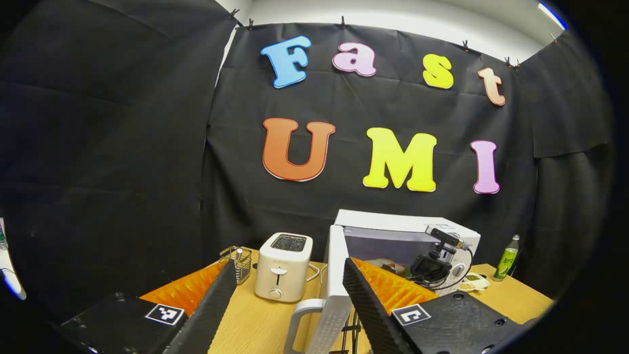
(1) Is the surface at <219, 89> nearer than 0.4 m to the camera or not?
A) Yes B) No
Solution: B
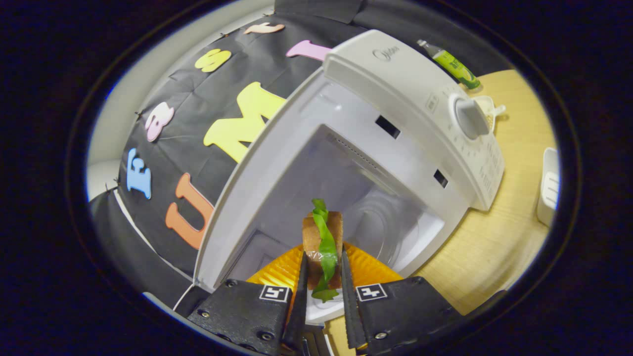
(2) Is the surface at <446, 142> nearer than 0.06 m to the camera or not?
A) Yes B) No
Solution: B
